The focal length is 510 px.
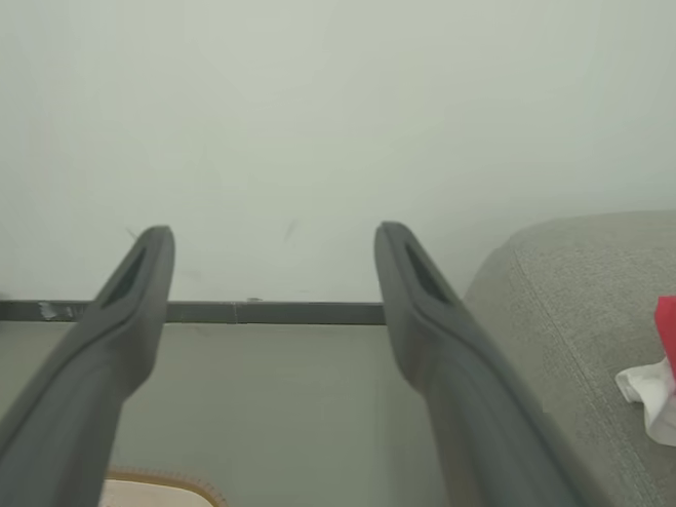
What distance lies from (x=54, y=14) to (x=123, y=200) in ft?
0.96

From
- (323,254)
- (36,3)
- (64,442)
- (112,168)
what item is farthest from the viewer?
(323,254)

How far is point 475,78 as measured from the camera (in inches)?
27.17

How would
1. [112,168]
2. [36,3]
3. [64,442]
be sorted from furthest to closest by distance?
[112,168]
[36,3]
[64,442]

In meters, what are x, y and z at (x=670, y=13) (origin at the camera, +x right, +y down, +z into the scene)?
(0.391, -0.285, 0.649)

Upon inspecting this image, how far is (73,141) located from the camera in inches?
28.38

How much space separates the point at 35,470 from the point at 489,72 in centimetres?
71.8

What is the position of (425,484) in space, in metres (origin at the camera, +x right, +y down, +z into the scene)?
(0.104, 0.285, 0.671)

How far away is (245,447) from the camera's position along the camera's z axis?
0.70 metres

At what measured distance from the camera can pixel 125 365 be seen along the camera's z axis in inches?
3.22

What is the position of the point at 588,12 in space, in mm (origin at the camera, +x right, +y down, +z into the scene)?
(298, -290, 647)

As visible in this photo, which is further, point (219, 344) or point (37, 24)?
point (219, 344)

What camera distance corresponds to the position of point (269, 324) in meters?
0.91

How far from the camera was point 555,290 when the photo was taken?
1.435 feet

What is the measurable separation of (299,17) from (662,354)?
0.53 m

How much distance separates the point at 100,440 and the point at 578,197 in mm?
814

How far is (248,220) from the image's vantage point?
802 millimetres

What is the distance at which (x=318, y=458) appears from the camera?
27.41 inches

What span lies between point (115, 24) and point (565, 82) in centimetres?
59.8

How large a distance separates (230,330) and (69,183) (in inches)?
14.71

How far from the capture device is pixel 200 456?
0.69 m

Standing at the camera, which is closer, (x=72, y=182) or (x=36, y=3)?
(x=36, y=3)

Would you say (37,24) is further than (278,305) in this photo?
No
